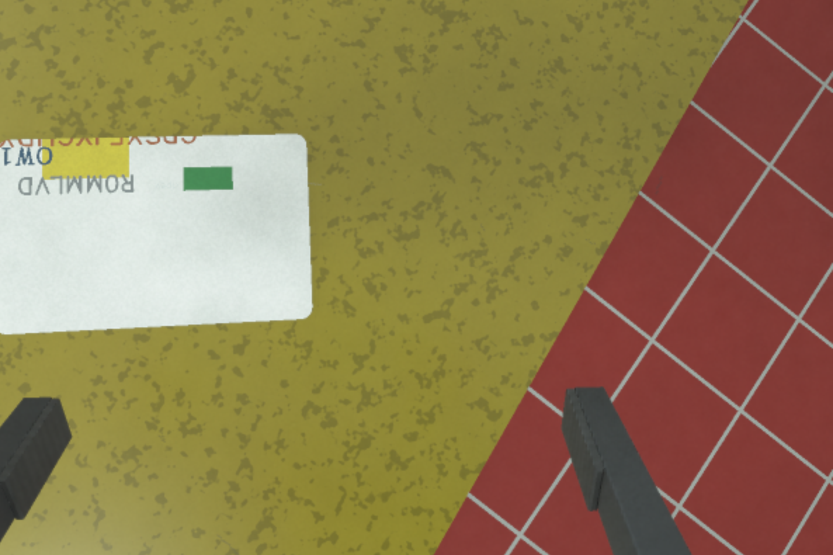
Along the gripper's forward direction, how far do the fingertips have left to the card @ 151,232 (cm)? about 6.8cm
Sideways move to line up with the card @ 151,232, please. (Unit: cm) 5.3cm left
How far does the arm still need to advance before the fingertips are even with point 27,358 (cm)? about 4.7cm
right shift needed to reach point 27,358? no
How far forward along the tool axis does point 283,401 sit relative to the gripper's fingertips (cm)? about 4.6cm
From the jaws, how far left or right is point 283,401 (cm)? 1.5cm left
